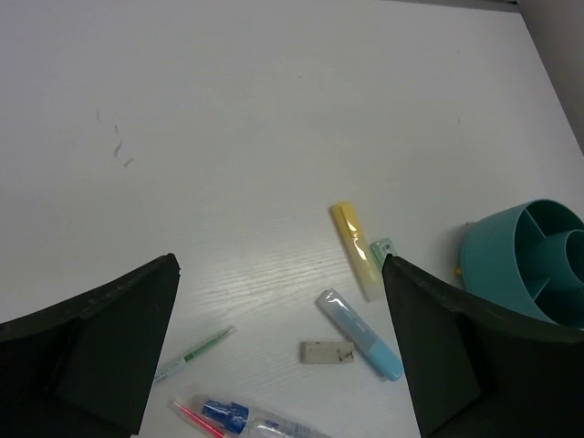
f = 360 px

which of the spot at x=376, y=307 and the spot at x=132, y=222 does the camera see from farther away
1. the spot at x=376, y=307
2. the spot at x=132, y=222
1.
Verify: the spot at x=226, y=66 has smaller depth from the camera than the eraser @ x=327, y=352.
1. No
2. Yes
1.
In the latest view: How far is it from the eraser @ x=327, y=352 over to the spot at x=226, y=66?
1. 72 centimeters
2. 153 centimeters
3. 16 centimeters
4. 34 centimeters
4.
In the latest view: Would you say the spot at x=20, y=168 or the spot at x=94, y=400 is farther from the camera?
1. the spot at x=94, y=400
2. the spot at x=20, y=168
2.
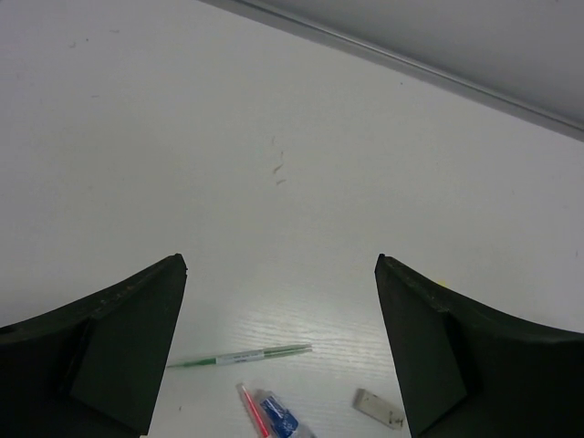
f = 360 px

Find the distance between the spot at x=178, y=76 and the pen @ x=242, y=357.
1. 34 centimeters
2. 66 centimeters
1.
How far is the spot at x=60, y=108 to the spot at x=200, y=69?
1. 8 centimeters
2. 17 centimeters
2.
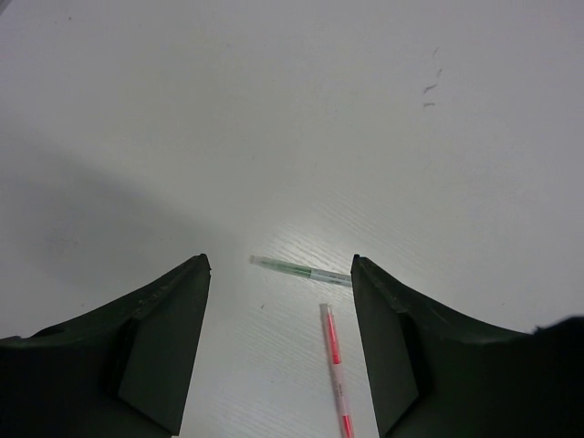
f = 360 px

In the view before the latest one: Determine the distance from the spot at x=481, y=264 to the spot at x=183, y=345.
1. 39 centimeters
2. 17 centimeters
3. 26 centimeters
1.
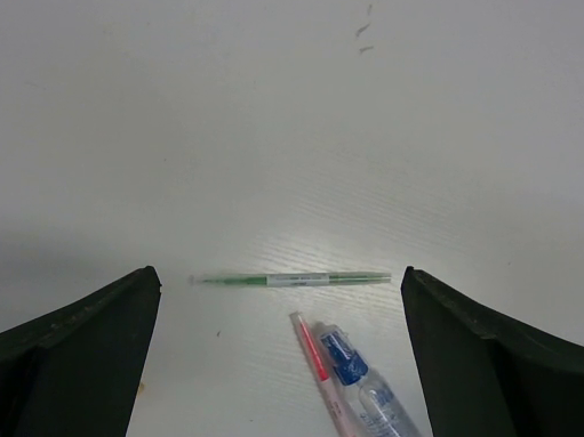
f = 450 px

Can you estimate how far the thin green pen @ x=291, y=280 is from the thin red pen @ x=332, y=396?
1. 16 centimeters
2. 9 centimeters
2.
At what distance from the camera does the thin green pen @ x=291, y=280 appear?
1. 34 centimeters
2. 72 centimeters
1.
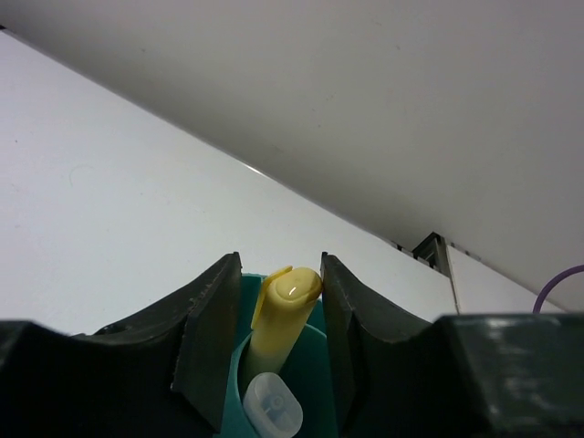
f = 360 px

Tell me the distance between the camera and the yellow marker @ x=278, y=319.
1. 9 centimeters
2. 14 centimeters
2.
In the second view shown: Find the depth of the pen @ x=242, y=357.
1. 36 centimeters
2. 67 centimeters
1.
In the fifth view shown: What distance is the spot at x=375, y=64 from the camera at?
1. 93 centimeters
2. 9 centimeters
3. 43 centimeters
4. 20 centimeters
3.
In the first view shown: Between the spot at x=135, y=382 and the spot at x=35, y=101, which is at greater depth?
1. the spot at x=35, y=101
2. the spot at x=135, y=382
1.
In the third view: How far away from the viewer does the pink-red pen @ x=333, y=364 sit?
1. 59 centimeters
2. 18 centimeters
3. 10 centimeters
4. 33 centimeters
4.
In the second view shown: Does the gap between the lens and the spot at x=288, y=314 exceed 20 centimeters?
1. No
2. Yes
2.
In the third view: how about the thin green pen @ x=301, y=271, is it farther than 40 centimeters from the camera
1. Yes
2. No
2.
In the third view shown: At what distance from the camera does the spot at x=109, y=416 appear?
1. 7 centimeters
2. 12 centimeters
1.
